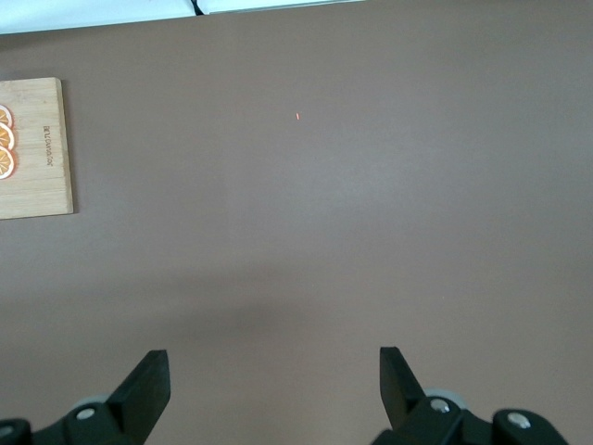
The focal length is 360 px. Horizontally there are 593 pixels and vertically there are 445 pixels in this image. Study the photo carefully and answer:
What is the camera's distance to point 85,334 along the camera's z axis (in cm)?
65.1

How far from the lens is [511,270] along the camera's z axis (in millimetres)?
640

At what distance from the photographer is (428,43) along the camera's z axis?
0.630 meters

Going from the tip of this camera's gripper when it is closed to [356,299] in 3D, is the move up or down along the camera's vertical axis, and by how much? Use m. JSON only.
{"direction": "down", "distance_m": 0.077}

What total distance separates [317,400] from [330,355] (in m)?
0.086

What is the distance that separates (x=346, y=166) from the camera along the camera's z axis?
0.638 meters

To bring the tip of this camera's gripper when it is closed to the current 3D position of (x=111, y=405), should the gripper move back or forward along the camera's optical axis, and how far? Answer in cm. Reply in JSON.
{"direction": "back", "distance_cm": 5.2}

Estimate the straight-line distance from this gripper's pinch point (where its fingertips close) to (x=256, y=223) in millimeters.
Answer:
486

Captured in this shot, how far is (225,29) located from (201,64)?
0.248 feet

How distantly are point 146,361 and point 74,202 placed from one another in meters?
0.616

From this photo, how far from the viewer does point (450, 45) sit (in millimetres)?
630

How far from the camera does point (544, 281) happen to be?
2.100ft

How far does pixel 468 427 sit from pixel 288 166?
0.566 metres

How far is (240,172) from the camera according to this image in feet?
2.099

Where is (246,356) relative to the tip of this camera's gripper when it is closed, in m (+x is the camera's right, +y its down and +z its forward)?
(-0.085, 0.181, 0.485)

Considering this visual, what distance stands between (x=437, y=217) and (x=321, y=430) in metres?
0.441

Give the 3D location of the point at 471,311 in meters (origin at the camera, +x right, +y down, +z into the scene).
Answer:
(0.311, 0.159, 0.643)

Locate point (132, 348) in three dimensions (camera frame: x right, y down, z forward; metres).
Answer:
(-0.303, 0.227, 0.650)

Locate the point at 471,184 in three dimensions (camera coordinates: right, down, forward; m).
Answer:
(0.307, -0.071, 0.637)

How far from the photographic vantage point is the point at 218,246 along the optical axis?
0.644 meters

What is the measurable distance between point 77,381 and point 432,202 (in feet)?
2.375

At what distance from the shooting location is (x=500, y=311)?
642 millimetres
